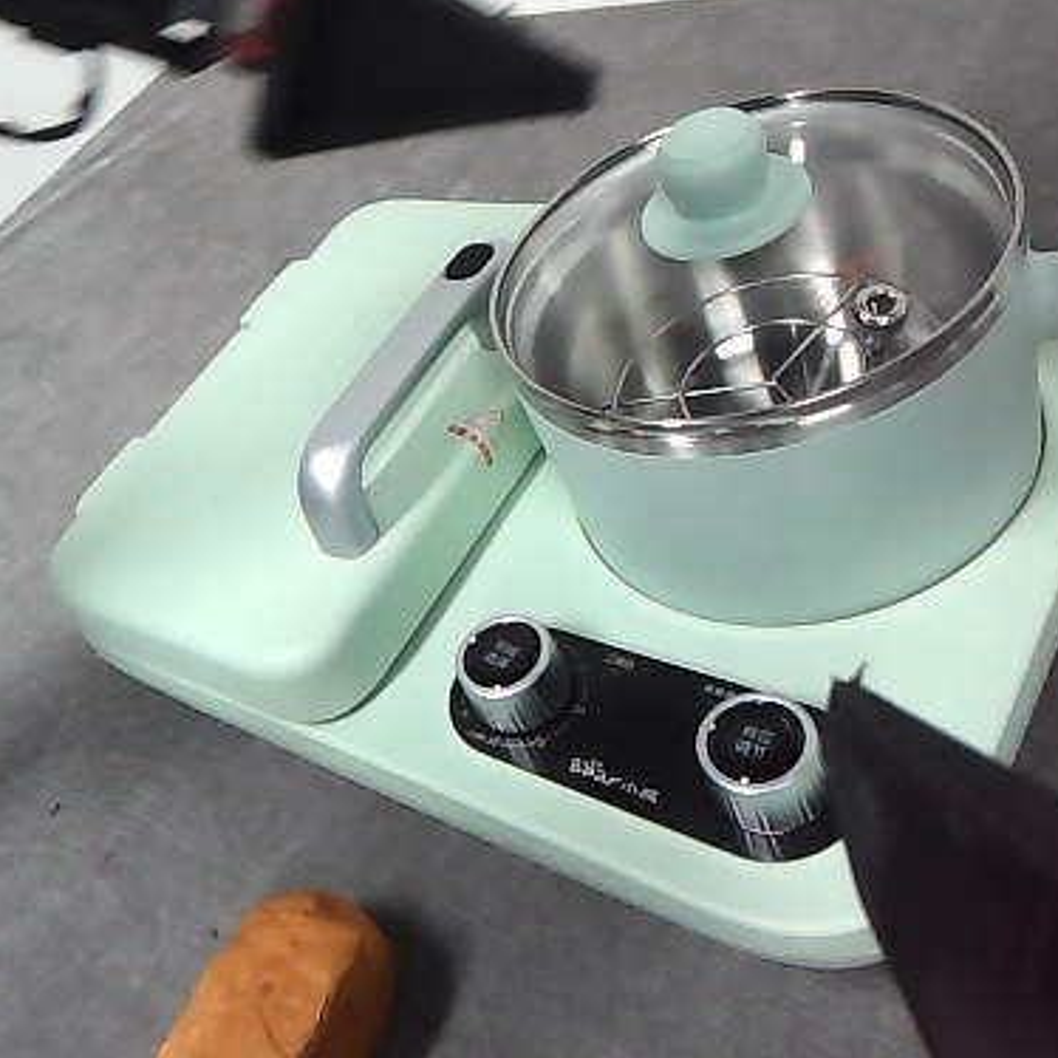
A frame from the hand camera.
Q1. What's the depth to the lid at pixel (787,258)?
A: 625 millimeters B: 232 millimeters C: 380 millimeters D: 141 millimeters
A1. C: 380 millimeters

Q2. i wonder if the lid at pixel (787,258) is wider than 200 millimeters
A: Yes B: No
A2. B: No

